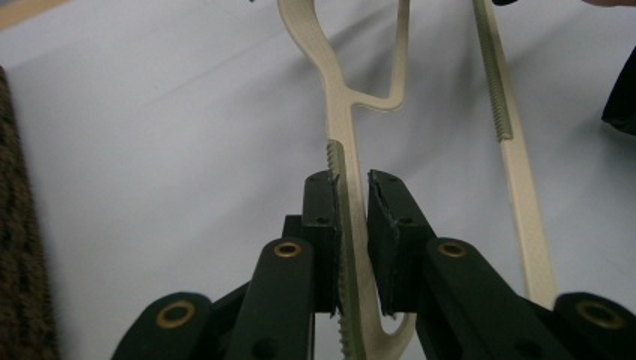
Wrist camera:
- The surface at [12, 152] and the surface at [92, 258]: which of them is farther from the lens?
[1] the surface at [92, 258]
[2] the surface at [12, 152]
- 2
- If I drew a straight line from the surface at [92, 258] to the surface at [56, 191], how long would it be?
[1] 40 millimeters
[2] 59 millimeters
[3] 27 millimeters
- 2
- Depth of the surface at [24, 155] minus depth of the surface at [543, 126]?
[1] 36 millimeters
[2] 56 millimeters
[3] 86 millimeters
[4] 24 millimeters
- 1
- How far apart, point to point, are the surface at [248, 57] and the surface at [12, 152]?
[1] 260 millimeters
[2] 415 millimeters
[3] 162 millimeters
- 3
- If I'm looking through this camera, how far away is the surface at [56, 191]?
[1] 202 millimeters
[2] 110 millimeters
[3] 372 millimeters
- 1
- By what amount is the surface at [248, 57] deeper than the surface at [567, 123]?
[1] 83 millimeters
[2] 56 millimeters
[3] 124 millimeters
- 2
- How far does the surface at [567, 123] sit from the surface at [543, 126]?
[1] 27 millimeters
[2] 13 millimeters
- 2
